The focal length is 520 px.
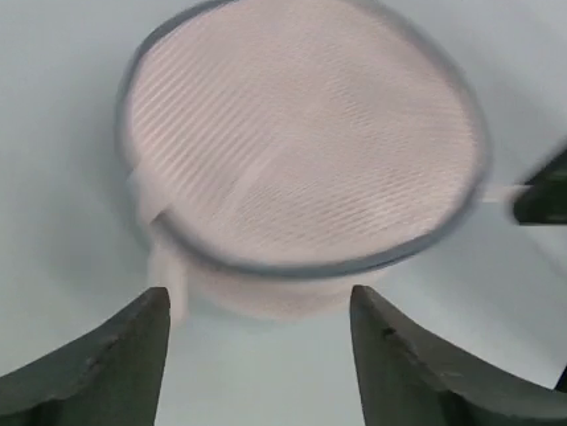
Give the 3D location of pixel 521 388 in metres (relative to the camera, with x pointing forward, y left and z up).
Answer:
(0.080, -0.037, -0.027)

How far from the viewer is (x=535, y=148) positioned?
45.5 centimetres

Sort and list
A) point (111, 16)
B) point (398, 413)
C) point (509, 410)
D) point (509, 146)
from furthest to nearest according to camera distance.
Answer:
point (509, 146)
point (111, 16)
point (398, 413)
point (509, 410)

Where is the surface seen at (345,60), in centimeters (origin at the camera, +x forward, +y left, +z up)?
(24.8, -2.9, 7.2)

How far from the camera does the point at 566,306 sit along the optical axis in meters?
0.420

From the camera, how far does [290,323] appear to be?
1.154 feet

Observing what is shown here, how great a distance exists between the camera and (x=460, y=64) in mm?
456

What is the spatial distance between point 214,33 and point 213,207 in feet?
0.292

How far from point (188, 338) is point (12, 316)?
0.108 meters

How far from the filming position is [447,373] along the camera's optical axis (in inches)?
3.35

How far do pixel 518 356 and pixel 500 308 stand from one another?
38 mm

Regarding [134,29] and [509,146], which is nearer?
[134,29]

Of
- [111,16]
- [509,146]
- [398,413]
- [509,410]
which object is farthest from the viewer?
[509,146]

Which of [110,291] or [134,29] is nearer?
[110,291]

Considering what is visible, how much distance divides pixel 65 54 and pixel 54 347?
20.0cm

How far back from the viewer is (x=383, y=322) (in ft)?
0.374

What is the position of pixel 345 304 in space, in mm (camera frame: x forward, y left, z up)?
(366, -44, -65)

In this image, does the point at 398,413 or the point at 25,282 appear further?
the point at 25,282

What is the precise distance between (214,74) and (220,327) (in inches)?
6.67

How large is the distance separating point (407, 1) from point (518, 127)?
0.145 metres

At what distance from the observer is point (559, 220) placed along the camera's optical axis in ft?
0.749

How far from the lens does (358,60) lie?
0.815ft

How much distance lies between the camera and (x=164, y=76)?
0.784 ft
